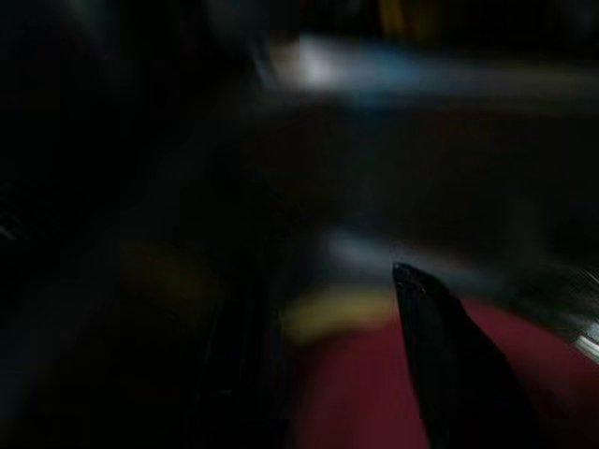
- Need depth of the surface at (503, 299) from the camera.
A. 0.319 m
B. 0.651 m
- A. 0.319 m
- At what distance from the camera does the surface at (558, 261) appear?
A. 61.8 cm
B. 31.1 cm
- B. 31.1 cm
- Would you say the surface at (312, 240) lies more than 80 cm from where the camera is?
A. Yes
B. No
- B. No
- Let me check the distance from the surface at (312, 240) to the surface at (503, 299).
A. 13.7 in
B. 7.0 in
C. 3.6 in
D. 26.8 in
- B. 7.0 in
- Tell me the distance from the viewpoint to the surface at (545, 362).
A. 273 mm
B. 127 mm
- A. 273 mm
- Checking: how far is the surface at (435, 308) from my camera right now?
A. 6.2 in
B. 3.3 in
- B. 3.3 in
